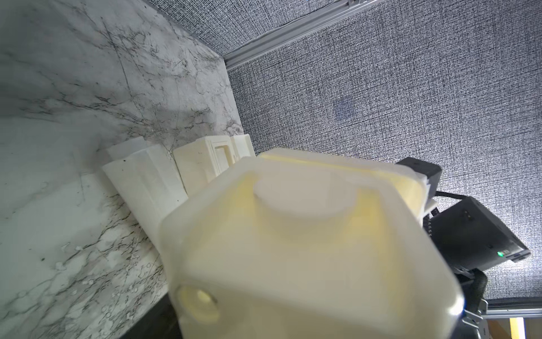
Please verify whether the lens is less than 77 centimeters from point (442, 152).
Yes.
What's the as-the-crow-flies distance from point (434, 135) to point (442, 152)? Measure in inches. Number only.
2.2
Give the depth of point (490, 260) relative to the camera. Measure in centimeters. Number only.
18.4
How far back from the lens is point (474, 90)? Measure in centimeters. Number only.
52.6
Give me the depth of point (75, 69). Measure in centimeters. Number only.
22.6
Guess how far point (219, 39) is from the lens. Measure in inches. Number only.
22.2
